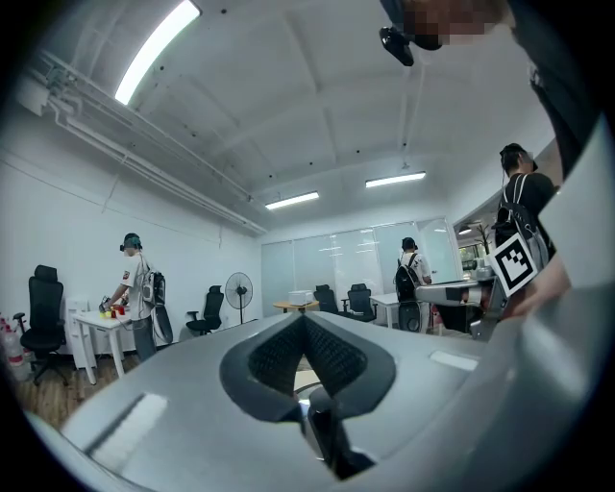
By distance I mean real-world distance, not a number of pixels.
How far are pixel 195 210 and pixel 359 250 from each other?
4180 millimetres

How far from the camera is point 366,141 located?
105.12 inches

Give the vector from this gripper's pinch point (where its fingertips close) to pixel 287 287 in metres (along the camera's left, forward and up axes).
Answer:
(0.491, 4.033, -1.236)

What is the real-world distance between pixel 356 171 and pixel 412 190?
5.934 ft

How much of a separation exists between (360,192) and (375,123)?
6.582ft

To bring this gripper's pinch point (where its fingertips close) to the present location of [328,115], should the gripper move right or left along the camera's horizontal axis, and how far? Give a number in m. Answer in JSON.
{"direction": "right", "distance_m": 0.438}

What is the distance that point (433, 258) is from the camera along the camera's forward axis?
3.098 meters

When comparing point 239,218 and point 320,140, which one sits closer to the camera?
point 320,140

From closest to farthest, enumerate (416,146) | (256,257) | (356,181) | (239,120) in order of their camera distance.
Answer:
(239,120)
(416,146)
(356,181)
(256,257)

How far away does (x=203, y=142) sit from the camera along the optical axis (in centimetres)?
226.6

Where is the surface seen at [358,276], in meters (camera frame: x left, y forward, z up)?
(-1.434, 3.607, -0.844)

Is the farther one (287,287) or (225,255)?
(287,287)

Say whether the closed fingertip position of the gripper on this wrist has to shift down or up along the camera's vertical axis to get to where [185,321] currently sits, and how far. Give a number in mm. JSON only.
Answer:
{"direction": "down", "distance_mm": 1475}

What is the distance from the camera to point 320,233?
4.186 m

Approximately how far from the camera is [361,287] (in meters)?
3.245

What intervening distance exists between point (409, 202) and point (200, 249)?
551.6cm

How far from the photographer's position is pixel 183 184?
197.1 cm

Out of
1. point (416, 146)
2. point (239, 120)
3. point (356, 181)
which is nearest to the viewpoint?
point (239, 120)

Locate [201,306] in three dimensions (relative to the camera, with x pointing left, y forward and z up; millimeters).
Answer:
(2214, 2593, -1338)

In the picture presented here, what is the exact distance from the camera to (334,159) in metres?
3.033

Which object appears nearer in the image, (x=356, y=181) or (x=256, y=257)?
(x=356, y=181)

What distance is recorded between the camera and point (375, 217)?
12.360 feet

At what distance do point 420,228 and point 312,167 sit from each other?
332.5 centimetres

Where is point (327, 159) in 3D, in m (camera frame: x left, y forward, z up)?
(-0.559, 3.199, 2.047)

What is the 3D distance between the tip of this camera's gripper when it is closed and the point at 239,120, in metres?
3.238

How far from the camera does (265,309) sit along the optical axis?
166.99 inches

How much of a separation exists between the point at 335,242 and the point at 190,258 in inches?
140.76
